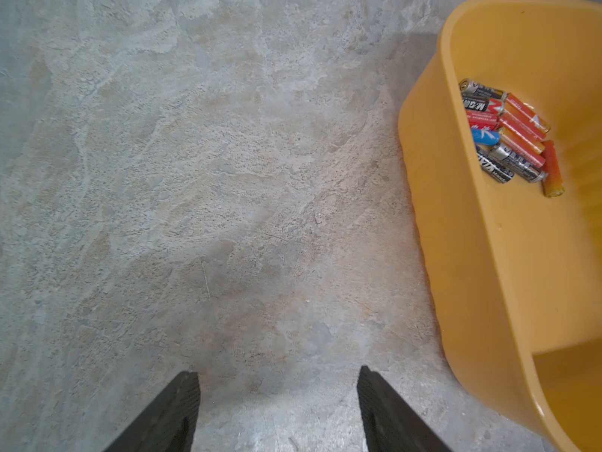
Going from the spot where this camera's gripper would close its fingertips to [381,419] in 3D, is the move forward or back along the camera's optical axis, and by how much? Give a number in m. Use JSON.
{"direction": "back", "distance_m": 0.019}

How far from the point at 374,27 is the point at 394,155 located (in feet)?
0.370

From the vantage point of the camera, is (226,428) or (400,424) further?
(226,428)

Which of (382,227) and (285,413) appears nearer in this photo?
(285,413)

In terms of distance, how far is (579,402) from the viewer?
0.548ft

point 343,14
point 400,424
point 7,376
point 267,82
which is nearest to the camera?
point 400,424

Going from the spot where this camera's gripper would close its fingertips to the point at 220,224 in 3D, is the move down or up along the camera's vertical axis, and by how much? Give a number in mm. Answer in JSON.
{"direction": "up", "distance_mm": 54}

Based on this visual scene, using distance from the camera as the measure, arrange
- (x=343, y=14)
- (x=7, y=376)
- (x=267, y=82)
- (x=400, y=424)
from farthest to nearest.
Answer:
(x=343, y=14), (x=267, y=82), (x=7, y=376), (x=400, y=424)

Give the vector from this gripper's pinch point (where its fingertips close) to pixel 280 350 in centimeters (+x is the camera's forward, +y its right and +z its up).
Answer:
(5.8, -0.6, -1.8)

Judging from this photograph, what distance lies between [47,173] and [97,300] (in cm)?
8.4

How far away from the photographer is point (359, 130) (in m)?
0.202

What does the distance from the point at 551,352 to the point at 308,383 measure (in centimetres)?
17.1

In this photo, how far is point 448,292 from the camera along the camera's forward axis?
15.9 cm

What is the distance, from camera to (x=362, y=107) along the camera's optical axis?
0.682 ft

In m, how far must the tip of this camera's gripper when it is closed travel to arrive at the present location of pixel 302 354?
0.064

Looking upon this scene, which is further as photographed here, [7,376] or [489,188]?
[489,188]

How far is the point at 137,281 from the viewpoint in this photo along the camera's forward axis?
5.69 inches

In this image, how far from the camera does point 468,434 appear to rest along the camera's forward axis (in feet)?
0.532

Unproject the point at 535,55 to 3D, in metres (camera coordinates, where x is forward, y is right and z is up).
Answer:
(0.203, 0.170, 0.116)

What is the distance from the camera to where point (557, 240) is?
0.686 ft

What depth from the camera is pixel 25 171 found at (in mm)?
146

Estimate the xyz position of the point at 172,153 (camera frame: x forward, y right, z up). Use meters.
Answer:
(0.168, -0.088, 0.046)

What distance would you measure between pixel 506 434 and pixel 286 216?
19.2 centimetres

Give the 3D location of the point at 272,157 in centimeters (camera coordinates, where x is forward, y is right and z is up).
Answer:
(18.2, -2.1, 4.6)

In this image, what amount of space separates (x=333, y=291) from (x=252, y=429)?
88 mm

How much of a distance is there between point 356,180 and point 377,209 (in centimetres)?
2.5

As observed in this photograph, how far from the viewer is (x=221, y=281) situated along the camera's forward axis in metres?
0.154
